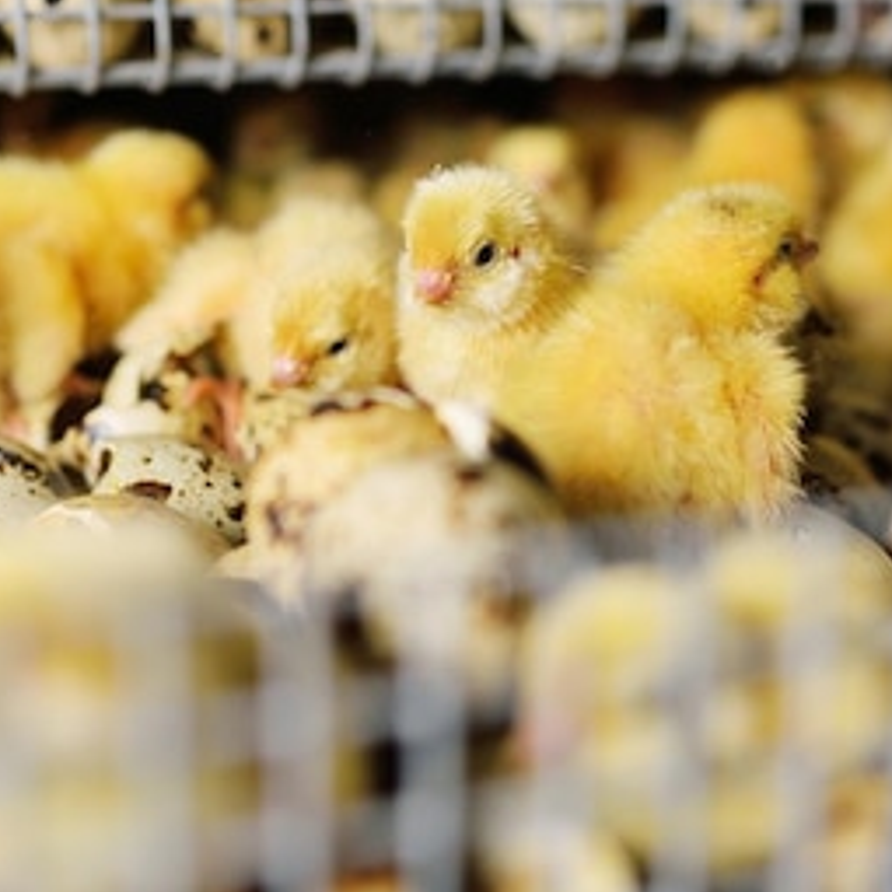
Query: Which is nearer to us in this shot, the fluffy yellow chick near (676, 365) or point (400, 536)?
Result: point (400, 536)
Query: Which is nearer to us in this shot, point (337, 442) or point (229, 383)?
Result: point (337, 442)
Query: I want to know how far point (501, 278) is from the camera. A rough figure will do.
Result: 428 mm
Query: Report the point-to-point distance between point (229, 383) and the fluffy yellow chick near (676, 365). A rough figure will do.
Result: 95 mm
Query: Let me check the distance from point (501, 278) to point (337, 442). A rough figure will do.
Result: 70 mm
